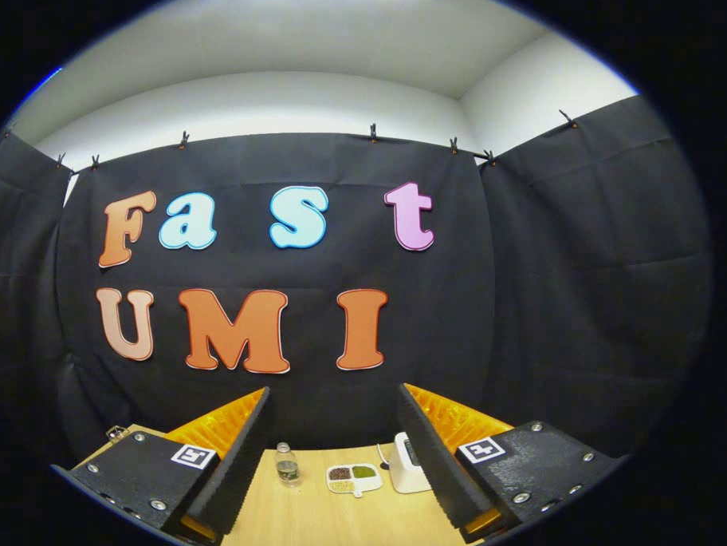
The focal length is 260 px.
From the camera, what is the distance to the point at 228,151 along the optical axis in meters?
0.641

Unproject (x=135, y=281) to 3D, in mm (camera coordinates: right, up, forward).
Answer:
(-681, -24, 544)

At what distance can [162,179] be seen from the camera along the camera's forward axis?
0.569 m

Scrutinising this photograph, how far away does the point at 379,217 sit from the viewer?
29.14 inches

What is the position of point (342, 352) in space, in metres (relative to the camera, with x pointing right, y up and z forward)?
(-0.057, -0.262, 0.711)

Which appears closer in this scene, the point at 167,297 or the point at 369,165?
the point at 167,297

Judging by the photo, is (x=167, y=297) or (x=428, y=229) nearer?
(x=167, y=297)

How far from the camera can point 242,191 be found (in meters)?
0.657

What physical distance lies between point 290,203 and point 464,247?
1.870 ft

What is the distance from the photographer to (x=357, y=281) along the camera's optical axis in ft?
2.373

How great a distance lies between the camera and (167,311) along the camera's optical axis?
581 mm

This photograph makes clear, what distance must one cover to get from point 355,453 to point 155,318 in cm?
82.0

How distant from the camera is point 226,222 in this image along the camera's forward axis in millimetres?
642

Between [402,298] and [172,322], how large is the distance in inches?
27.50

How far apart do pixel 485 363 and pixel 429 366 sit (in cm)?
26.7

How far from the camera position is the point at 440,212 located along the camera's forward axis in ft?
2.596
